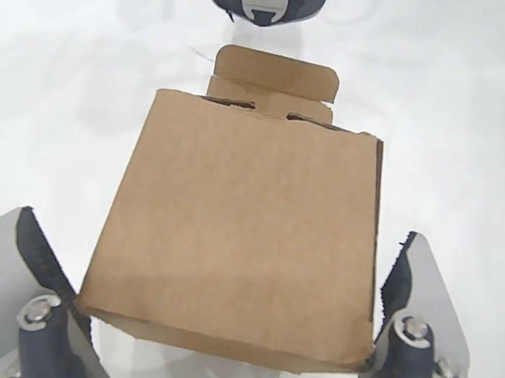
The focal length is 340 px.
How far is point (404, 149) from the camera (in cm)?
22.0
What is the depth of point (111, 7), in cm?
25.3
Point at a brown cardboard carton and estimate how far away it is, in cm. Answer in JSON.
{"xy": [239, 238], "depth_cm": 9.6}
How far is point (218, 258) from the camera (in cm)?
9.3
